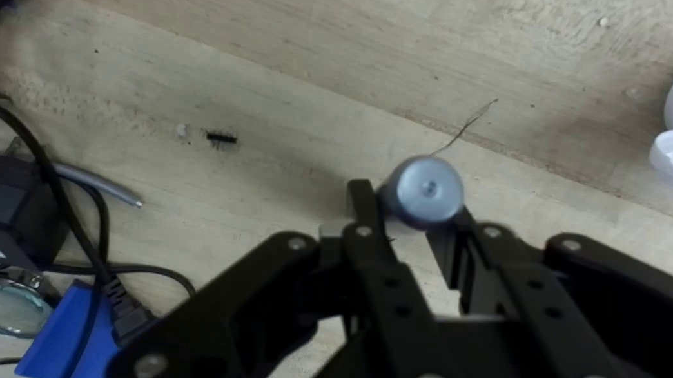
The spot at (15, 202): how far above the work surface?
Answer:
4.2 centimeters
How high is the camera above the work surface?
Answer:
20.4 centimeters
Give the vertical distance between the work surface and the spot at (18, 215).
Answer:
4.5 centimeters
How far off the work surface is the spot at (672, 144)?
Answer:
5.7 centimeters
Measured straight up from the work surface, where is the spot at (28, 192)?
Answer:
3.5 centimeters
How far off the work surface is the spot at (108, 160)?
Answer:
0.0 centimeters
